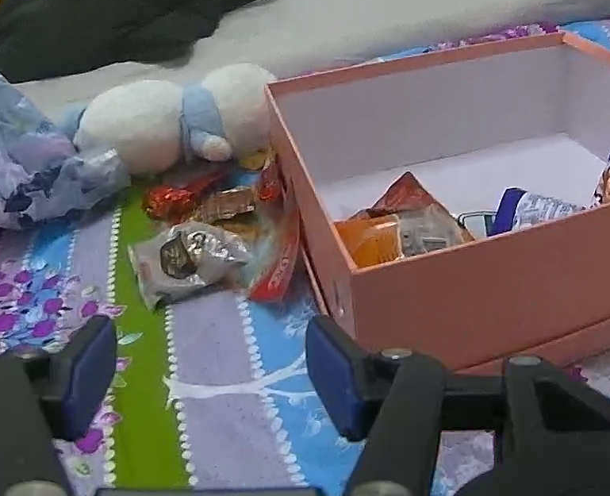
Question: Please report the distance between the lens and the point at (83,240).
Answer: Approx. 0.546 m.

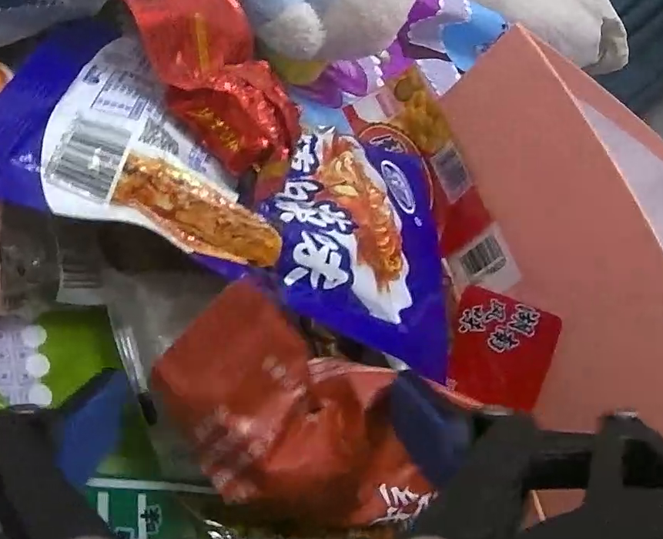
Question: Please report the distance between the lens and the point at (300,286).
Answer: Approx. 0.164 m.

